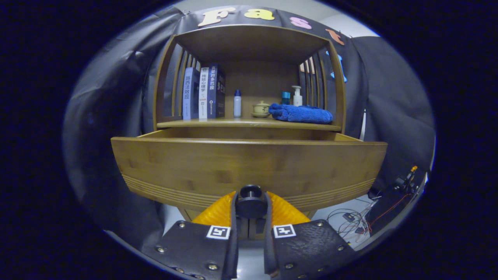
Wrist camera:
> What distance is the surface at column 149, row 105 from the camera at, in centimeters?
about 49.7 cm
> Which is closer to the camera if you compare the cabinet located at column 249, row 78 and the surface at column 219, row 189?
the surface at column 219, row 189
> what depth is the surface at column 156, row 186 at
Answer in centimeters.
about 15.9 cm
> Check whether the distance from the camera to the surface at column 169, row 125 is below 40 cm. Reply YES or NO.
YES
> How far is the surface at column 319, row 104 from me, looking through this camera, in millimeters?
about 429 mm
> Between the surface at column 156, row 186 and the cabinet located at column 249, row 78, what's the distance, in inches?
about 25.9 in
